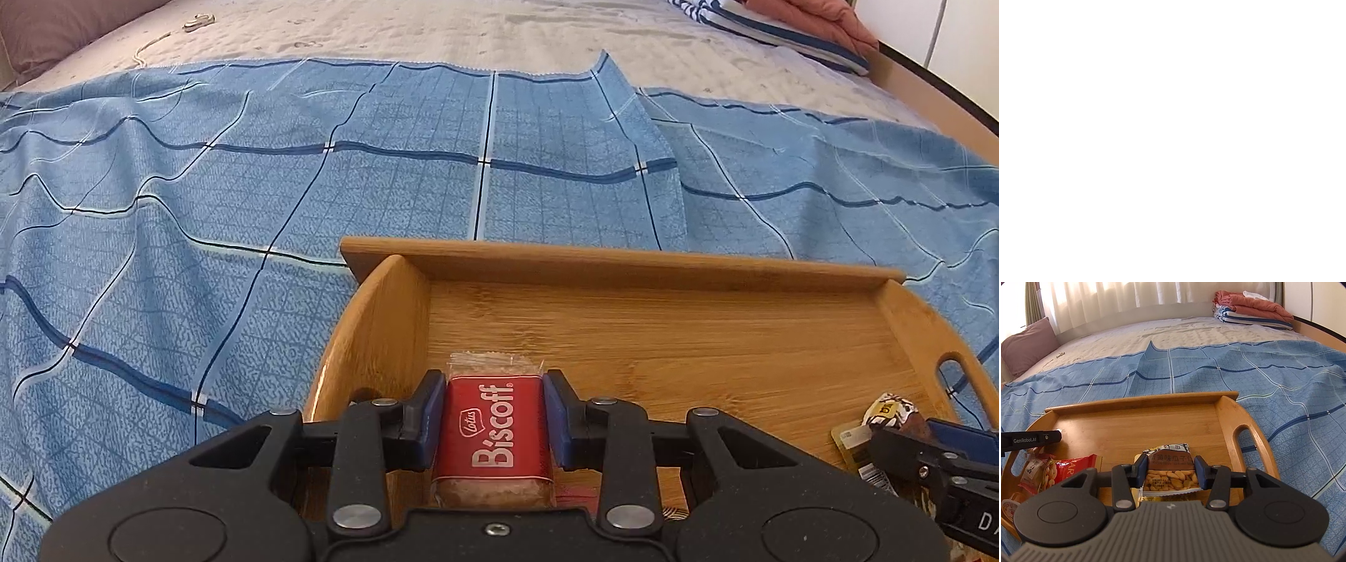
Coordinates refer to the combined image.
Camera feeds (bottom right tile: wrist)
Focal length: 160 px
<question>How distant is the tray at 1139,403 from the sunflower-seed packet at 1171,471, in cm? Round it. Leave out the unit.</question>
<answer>15</answer>
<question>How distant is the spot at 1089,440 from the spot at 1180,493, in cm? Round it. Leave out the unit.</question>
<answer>16</answer>
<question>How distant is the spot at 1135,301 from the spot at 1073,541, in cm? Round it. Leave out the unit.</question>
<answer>148</answer>
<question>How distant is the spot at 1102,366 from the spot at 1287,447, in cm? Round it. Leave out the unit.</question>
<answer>47</answer>
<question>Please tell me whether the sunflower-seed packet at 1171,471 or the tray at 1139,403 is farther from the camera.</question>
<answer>tray</answer>
